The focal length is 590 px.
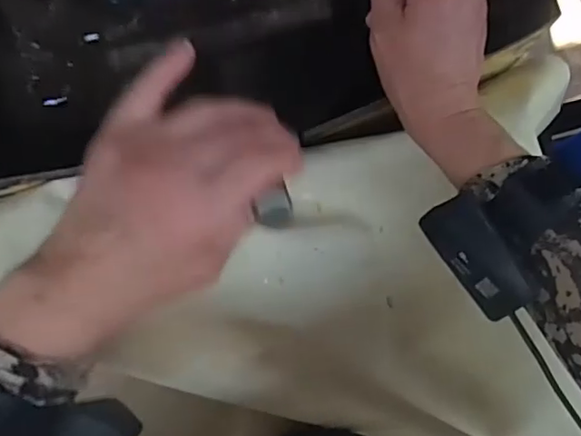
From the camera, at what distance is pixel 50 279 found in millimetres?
299

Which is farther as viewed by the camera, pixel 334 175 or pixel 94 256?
pixel 334 175

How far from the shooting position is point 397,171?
1.371 ft

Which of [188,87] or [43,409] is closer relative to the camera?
[43,409]

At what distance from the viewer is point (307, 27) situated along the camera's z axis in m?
0.410

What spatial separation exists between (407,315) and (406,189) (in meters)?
0.091

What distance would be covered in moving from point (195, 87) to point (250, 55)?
4.5 centimetres

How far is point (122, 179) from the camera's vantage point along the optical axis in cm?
28.8

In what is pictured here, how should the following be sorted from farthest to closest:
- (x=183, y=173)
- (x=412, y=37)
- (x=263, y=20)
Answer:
(x=263, y=20) → (x=412, y=37) → (x=183, y=173)

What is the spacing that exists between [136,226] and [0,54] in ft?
1.352

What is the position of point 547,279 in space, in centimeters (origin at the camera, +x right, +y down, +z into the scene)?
(14.2, 3.3, 30.5)

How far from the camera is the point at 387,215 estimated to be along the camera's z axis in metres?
0.421

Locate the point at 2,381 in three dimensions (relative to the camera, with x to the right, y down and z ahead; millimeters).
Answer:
(-126, 74, 280)

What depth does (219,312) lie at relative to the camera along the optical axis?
1.328 feet

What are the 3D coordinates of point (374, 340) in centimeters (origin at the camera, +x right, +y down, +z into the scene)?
(6.0, 8.7, 40.7)

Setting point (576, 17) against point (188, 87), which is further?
point (576, 17)

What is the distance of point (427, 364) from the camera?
0.398 metres

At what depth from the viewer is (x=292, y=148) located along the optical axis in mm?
326

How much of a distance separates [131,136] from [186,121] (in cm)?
2.7

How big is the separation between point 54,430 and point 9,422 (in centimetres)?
1.9

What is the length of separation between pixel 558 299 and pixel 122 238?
0.739ft

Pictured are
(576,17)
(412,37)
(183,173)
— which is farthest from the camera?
(576,17)

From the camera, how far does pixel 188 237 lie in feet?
0.940
